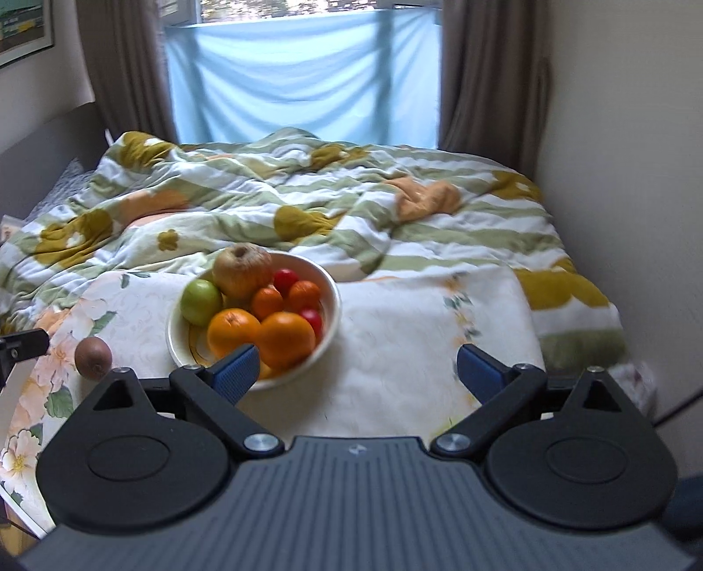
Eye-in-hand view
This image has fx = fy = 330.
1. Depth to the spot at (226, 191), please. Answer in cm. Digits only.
92.1
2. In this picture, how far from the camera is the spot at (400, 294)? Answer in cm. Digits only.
40.4
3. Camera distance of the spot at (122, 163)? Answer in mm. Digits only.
938
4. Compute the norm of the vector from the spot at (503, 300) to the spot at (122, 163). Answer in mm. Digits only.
1267
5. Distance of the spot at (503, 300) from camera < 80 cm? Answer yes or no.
yes
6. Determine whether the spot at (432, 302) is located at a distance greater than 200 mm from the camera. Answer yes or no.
yes
